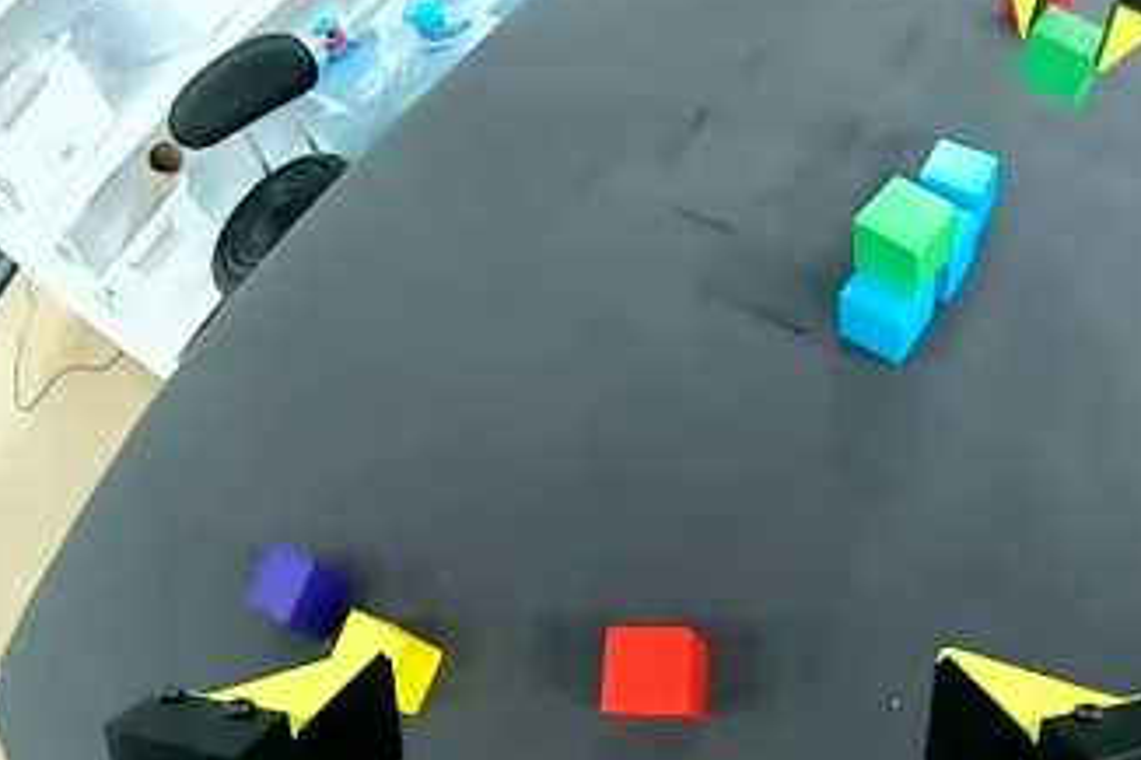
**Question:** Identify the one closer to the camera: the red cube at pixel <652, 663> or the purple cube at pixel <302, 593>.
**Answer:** The red cube is the nearer one.

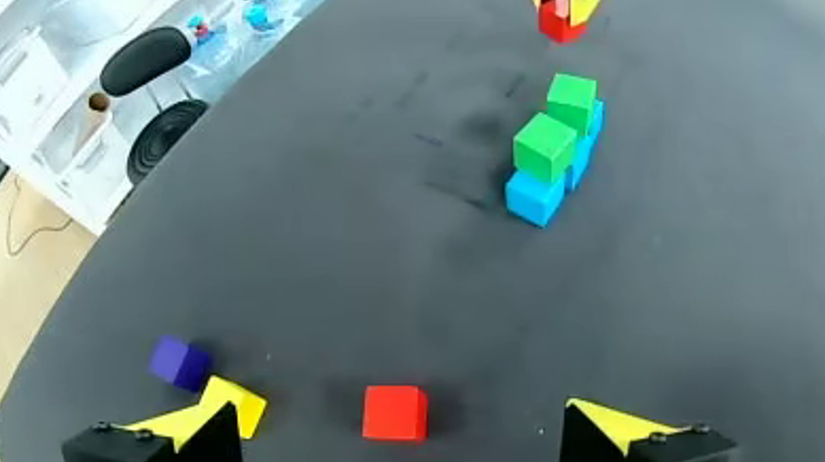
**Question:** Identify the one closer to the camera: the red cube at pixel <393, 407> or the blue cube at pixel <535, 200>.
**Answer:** The red cube is the nearer one.

